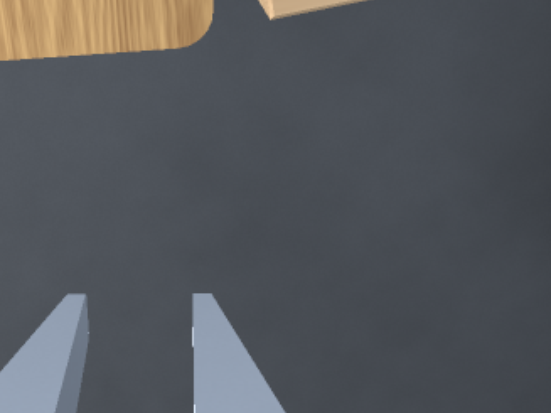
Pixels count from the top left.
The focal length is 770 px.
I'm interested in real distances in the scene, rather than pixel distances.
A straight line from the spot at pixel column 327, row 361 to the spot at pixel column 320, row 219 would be 5.9 centimetres long.
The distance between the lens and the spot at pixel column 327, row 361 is 29.3 centimetres.
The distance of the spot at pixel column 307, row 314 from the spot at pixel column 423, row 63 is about 9.7 centimetres.
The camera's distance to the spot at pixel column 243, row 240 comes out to 26.5 centimetres.
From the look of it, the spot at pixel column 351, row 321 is 28.6 centimetres from the camera.
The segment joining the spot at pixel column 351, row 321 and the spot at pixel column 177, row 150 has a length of 9.2 centimetres.
